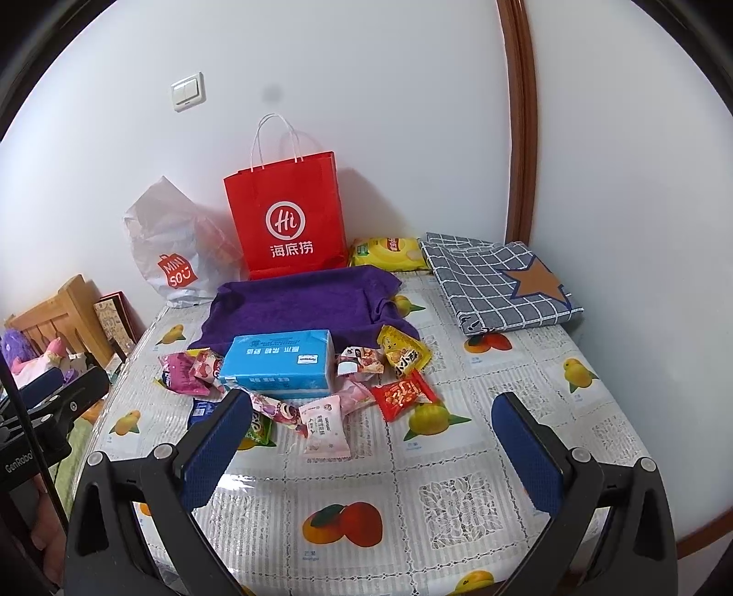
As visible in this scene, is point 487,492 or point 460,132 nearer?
point 487,492

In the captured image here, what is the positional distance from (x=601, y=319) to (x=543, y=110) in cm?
48.6

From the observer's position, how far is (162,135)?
45.6 centimetres

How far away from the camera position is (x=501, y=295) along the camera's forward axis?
49.5cm

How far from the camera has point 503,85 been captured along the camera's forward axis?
470mm

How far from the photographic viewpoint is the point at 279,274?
0.605 m

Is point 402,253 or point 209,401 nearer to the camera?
point 209,401

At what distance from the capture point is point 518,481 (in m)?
0.243

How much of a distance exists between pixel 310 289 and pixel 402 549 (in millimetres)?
504

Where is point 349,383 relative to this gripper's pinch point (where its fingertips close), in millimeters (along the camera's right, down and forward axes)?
(-31, 58, 238)

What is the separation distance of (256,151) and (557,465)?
709mm

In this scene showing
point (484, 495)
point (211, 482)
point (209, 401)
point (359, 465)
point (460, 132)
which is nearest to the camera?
point (211, 482)

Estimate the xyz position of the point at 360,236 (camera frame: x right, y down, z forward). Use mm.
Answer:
(-30, -190, 696)

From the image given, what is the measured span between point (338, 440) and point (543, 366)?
12.51 inches

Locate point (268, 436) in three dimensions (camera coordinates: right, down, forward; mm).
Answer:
(-133, 160, 322)

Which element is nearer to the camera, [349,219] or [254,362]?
[254,362]

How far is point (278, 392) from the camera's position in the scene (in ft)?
1.181

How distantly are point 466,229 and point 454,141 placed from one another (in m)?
0.238

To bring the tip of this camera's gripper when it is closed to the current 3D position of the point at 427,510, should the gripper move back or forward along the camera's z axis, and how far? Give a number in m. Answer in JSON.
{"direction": "forward", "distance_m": 0.108}

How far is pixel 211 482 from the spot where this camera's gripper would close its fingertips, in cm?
8.3

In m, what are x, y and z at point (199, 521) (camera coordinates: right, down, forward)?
(-0.202, 0.247, 0.216)

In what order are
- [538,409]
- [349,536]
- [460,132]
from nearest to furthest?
[349,536] < [538,409] < [460,132]

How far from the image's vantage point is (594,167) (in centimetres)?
35.6

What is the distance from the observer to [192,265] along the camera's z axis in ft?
1.729

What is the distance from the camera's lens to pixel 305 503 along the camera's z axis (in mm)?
250

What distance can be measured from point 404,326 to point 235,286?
0.384m

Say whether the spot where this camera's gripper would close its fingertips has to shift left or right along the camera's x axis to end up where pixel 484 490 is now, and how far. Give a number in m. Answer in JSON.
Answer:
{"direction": "right", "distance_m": 0.121}
